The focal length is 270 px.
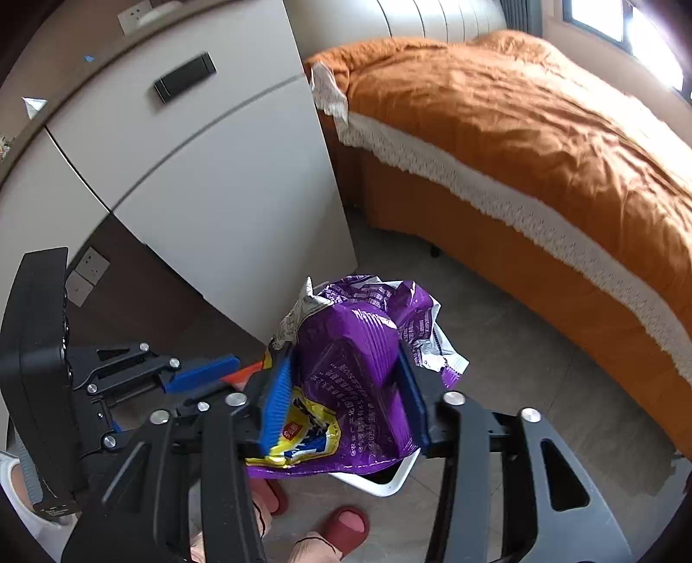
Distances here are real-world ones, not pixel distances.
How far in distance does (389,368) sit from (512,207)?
1.416 feet

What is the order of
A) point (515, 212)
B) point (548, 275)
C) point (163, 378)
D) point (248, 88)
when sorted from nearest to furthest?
1. point (163, 378)
2. point (248, 88)
3. point (515, 212)
4. point (548, 275)

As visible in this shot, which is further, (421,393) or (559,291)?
(559,291)

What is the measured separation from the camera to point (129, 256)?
57.4 cm

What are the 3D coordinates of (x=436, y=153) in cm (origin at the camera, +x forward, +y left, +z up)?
(42.5, -16.8, 24.1)

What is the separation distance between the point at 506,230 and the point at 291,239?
1.350 feet

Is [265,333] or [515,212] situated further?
[265,333]

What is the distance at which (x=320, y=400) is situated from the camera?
10.1 cm

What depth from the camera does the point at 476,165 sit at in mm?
379

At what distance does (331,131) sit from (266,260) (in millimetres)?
335

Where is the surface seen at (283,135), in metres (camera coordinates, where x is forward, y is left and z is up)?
(0.340, 0.091, 0.220)

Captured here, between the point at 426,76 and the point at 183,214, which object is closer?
the point at 183,214

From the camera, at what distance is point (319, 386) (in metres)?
0.099

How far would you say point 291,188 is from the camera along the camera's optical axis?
41.4 cm

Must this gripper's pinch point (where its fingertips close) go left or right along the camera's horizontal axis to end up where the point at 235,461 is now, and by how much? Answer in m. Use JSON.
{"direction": "left", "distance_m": 0.027}

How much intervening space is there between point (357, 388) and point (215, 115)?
0.335 m

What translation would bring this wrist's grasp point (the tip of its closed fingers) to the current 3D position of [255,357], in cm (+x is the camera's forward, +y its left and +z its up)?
(61.3, 26.9, -17.9)

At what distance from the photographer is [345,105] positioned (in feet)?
1.576

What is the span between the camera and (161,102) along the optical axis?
0.619 feet

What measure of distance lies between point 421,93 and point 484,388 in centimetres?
69.7

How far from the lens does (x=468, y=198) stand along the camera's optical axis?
0.444 metres

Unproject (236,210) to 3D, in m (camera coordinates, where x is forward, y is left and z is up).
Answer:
(0.361, 0.161, 0.110)

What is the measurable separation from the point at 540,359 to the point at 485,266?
334mm

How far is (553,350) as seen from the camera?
0.575 m

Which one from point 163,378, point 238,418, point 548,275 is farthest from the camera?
point 548,275

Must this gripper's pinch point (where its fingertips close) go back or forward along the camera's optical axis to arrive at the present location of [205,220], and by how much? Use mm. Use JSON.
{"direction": "forward", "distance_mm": 199}

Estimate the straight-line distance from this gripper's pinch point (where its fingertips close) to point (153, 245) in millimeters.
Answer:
311
